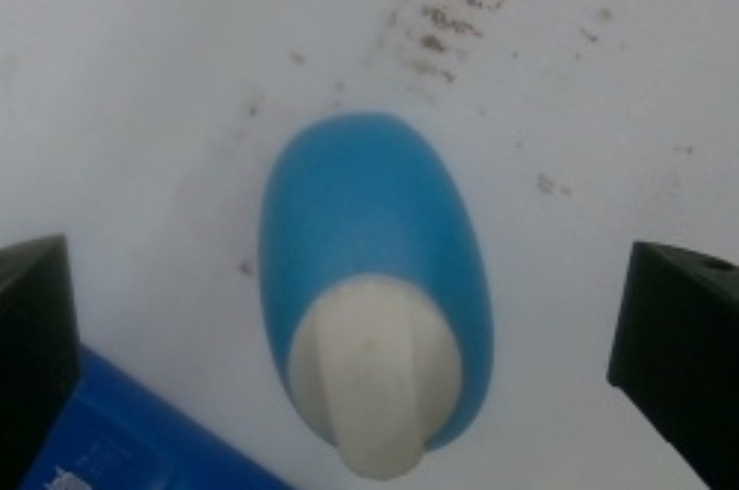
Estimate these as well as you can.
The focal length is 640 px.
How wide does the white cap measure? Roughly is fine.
33 millimetres
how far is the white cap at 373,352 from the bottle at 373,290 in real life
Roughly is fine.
15 millimetres
